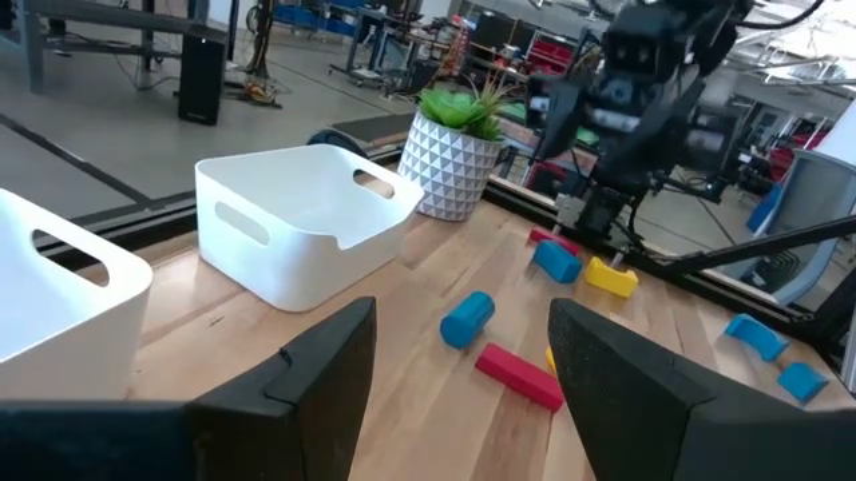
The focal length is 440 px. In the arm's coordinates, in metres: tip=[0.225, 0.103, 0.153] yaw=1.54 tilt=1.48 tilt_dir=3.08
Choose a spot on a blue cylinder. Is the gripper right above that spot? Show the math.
Blue cylinder: at (464, 321)
Where the gripper would land: below the image
Gap right in the image ≈ 0.064 m
Gap up in the image ≈ 0.222 m
Image right, in the arm's axes = (cos(yaw), sin(yaw)) = (cos(1.54), sin(1.54)) = (0.031, 1.000)
Image up, in the arm's axes = (-sin(yaw), cos(yaw)) = (-1.000, 0.031)
Move = gap right × image right + gap up × image up = 0.064 × (0.031, 1.000) + 0.222 × (-1.000, 0.031) = (-0.220, 0.071) m
Goal = tip + move = (0.225, 0.103) + (-0.220, 0.071) = (0.005, 0.174) m
Distance to move = √((-0.220)² + 0.071²) = 0.231 m
Lined up (within 0.02 m)? 0.231 ≥ 0.02, so no
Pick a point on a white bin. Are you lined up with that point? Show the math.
White bin: at (265, 239)
Where the gripper would land: below the image
Gap right in the image ≈ -0.113 m
Gap up in the image ≈ 0.221 m
Image right, in the arm's axes = (cos(yaw), sin(yaw)) = (cos(1.54), sin(1.54)) = (0.031, 1.000)
Image up, in the arm's axes = (-sin(yaw), cos(yaw)) = (-1.000, 0.031)
Move = gap right × image right + gap up × image up = -0.113 × (0.031, 1.000) + 0.221 × (-1.000, 0.031) = (-0.225, -0.106) m
Goal = tip + move = (0.225, 0.103) + (-0.225, -0.106) = (0.000, -0.003) m
Distance to move = √((-0.225)² + (-0.106)²) = 0.249 m
Lined up (within 0.02 m)? 0.249 ≥ 0.02, so no
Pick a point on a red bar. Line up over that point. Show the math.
Red bar: at (500, 365)
Where the gripper would land: below the image
Gap right in the image ≈ 0.099 m
Gap up in the image ≈ 0.192 m
Image right, in the arm's axes = (cos(yaw), sin(yaw)) = (cos(1.54), sin(1.54)) = (0.031, 1.000)
Image up, in the arm's axes = (-sin(yaw), cos(yaw)) = (-1.000, 0.031)
Move = gap right × image right + gap up × image up = 0.099 × (0.031, 1.000) + 0.192 × (-1.000, 0.031) = (-0.189, 0.105) m
Goal = tip + move = (0.225, 0.103) + (-0.189, 0.105) = (0.036, 0.208) m
Distance to move = √((-0.189)² + 0.105²) = 0.216 m
Lined up before moving (within 0.02 m)? 0.216 ≥ 0.02, so no
